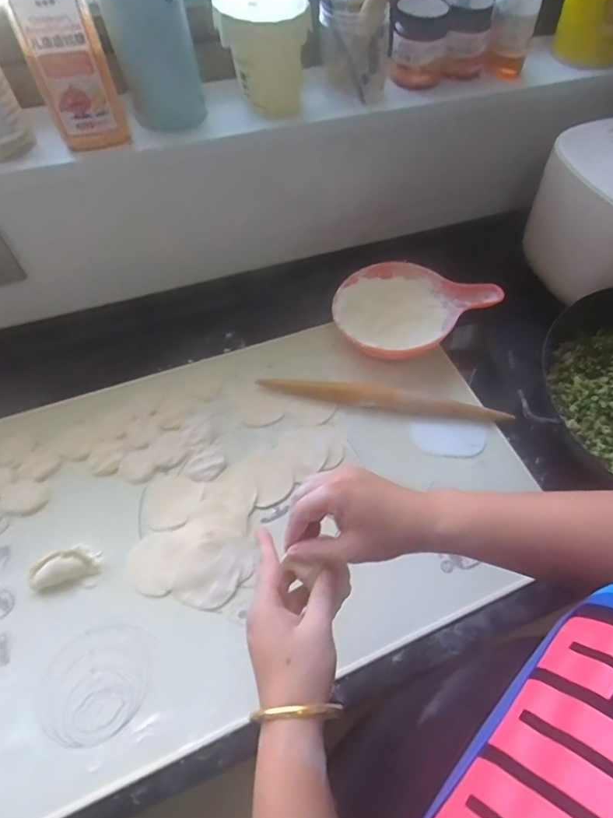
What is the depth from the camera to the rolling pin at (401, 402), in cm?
65.0
